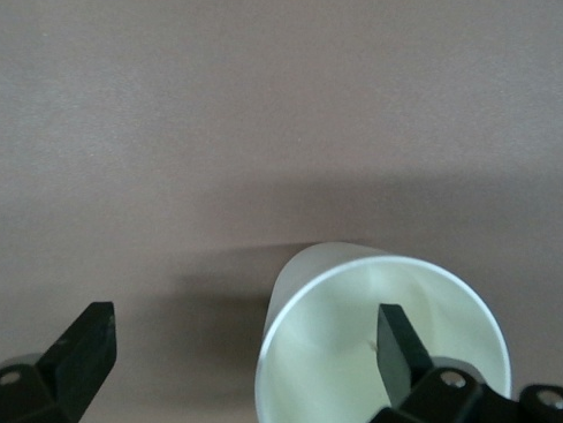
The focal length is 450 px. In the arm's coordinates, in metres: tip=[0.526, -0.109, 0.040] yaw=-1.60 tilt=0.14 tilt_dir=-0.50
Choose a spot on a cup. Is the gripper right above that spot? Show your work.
Cup: pixel (318, 377)
Going straight down, the gripper lands at: (246, 296)
Error right in the image ~ 0.031 m
Error up in the image ~ -0.033 m
Image right, in the arm's axes = (cos(yaw), sin(yaw)) = (cos(-1.60), sin(-1.60)) = (-0.029, -1.000)
Image up, in the arm's axes = (-sin(yaw), cos(yaw)) = (1.000, -0.029)
Move = error right * image right + error up * image up = 0.031 * (-0.029, -1.000) + (-0.033) * (1.000, -0.029) = (-0.034, -0.030) m
New position = tip + move = (0.526, -0.109) + (-0.034, -0.030) = (0.492, -0.139) m
Length of the move = sqrt((-0.034)**2 + (-0.030)**2) = 0.045 m
Lined up (within 0.02 m)? 0.045 >= 0.02, so no
